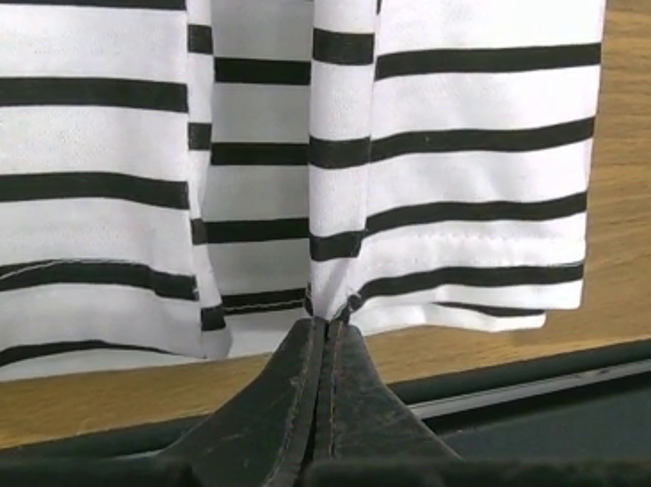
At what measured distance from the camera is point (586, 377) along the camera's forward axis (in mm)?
239

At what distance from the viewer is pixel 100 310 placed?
15.3 centimetres

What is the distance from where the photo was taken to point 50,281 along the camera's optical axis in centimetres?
15.0

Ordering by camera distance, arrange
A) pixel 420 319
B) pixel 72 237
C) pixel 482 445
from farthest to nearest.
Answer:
pixel 482 445, pixel 420 319, pixel 72 237

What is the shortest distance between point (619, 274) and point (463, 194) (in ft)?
0.258

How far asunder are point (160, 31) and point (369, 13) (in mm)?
41

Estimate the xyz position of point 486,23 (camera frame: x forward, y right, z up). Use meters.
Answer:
(0.161, 0.037, 0.051)

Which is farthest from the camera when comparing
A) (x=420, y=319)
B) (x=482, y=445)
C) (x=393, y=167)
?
(x=482, y=445)

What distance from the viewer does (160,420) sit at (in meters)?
0.179

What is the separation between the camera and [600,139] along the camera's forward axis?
7.94 inches

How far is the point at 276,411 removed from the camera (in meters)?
0.094

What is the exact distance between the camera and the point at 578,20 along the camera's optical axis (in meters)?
0.168

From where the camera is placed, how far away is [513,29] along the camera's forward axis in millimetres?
164

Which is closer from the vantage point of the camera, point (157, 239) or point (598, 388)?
point (157, 239)

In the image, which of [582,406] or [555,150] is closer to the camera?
[555,150]

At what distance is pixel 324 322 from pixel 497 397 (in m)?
0.105

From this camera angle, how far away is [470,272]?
0.189 metres

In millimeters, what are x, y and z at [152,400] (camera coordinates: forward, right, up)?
(175, -43, -40)

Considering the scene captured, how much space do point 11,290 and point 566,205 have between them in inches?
5.43

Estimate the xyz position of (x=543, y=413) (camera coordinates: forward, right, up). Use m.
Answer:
(0.233, 0.075, -0.058)

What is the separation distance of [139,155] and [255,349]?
0.057m

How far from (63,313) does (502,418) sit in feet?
0.473
